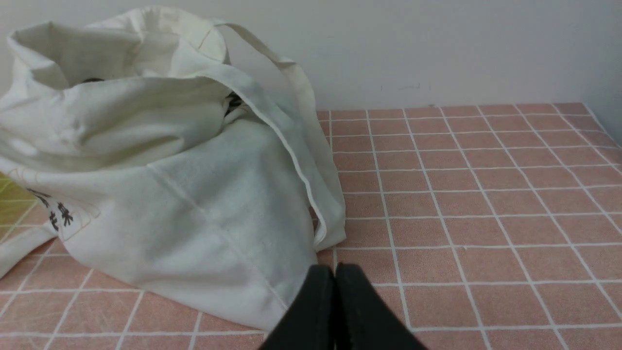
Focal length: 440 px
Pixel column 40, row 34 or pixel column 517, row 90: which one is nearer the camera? pixel column 40, row 34
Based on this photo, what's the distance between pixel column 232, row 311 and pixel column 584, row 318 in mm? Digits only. 237
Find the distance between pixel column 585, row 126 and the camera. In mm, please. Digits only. 521
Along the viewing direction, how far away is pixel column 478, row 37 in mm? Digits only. 519
